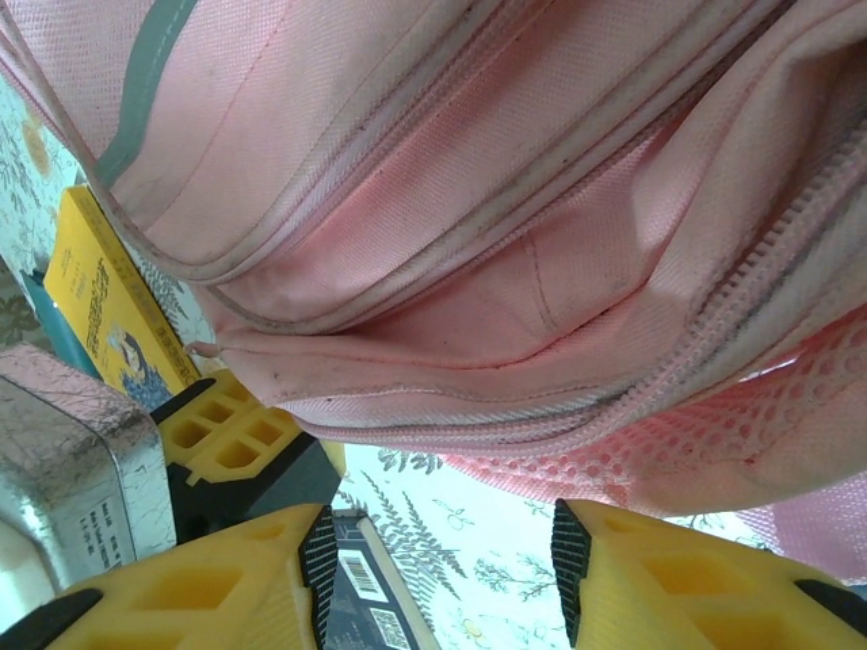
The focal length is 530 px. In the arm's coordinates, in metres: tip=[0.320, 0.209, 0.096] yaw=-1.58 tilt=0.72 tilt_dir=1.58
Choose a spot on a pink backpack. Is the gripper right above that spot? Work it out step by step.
Pink backpack: pixel (539, 243)
Going straight down, the gripper lands at: (526, 449)
Error right in the image ≈ -0.008 m (measured in the arm's xy plane; from this camera angle, the point appears right of the landing spot)
Error up in the image ≈ 0.040 m
Image right, in the arm's axes = (cos(yaw), sin(yaw)) = (cos(-1.58), sin(-1.58)) = (-0.009, -1.000)
Image up, in the arm's axes = (-sin(yaw), cos(yaw)) = (1.000, -0.009)
Move = error right × image right + error up × image up = -0.008 × (-0.009, -1.000) + 0.040 × (1.000, -0.009) = (0.040, 0.008) m
Target = tip + move = (0.320, 0.209) + (0.040, 0.008) = (0.360, 0.217) m
Distance to move = √(0.040² + 0.008²) = 0.041 m
Lined up (within 0.02 m)? 0.041 ≥ 0.02, so no
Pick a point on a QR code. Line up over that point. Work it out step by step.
QR code: pixel (386, 619)
Going straight down, the gripper lands at: (526, 449)
Error right in the image ≈ -0.106 m
Error up in the image ≈ -0.204 m
Image right, in the arm's axes = (cos(yaw), sin(yaw)) = (cos(-1.58), sin(-1.58)) = (-0.009, -1.000)
Image up, in the arm's axes = (-sin(yaw), cos(yaw)) = (1.000, -0.009)
Move = error right × image right + error up × image up = -0.106 × (-0.009, -1.000) + (-0.204) × (1.000, -0.009) = (-0.203, 0.108) m
Target = tip + move = (0.320, 0.209) + (-0.203, 0.108) = (0.117, 0.317) m
Distance to move = √((-0.203)² + 0.108²) = 0.230 m
Lined up before moving (within 0.02 m)? 0.230 ≥ 0.02, so no
